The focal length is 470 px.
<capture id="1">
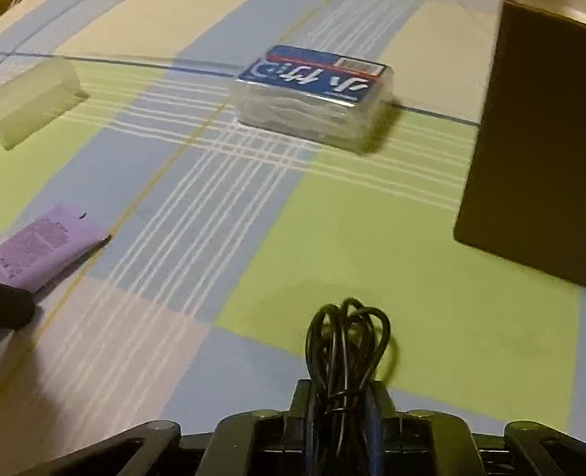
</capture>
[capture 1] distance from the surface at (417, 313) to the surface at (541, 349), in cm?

5.4

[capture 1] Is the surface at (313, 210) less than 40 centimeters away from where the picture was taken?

yes

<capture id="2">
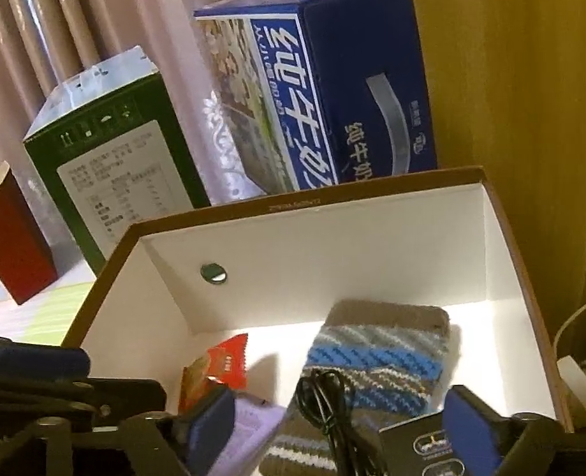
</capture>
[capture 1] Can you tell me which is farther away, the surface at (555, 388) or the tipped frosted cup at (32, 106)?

tipped frosted cup at (32, 106)

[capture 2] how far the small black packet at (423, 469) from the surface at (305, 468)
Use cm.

10.0

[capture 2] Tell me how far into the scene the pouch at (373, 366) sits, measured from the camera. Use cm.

28.7

